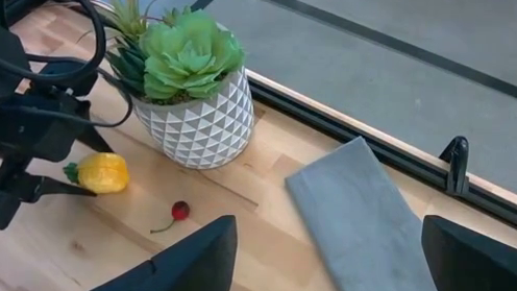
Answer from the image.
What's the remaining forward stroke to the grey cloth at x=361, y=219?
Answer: Looks like 254 mm.
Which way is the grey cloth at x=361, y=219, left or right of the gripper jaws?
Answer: The answer is right.
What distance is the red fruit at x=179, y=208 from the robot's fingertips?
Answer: Around 326 mm, I'd say.
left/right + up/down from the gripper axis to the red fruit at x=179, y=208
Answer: It's 159 mm left and 121 mm down in the gripper's frame.
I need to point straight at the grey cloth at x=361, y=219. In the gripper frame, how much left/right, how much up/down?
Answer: Go 51 mm right and 134 mm down.
